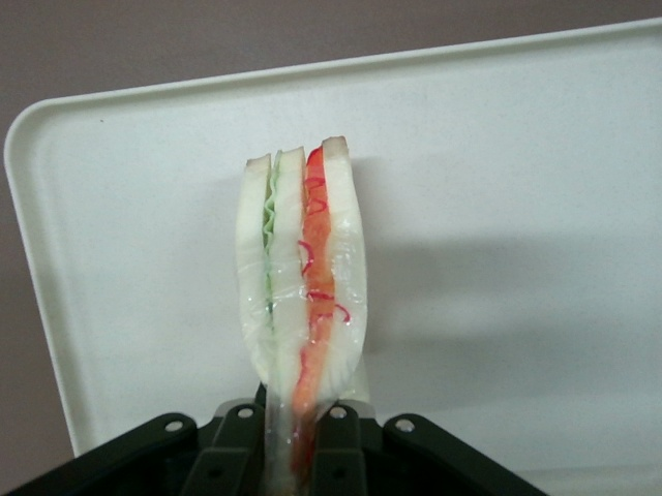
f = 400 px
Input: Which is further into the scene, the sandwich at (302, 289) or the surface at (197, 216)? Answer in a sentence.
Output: Looking at the sandwich at (302, 289) and the surface at (197, 216), the one further back is the surface at (197, 216).
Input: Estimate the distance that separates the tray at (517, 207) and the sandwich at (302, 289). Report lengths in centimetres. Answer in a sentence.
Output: In the real scene, the tray at (517, 207) and the sandwich at (302, 289) are separated by 14.9 cm, point to point.
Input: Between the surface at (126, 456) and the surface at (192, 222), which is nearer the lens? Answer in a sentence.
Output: Of the two, the surface at (192, 222) and the surface at (126, 456), the one nearest the camera is the surface at (126, 456).
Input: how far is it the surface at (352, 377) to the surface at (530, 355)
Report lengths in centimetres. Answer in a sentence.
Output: Between the surface at (352, 377) and the surface at (530, 355), the distance is 15.5 cm.
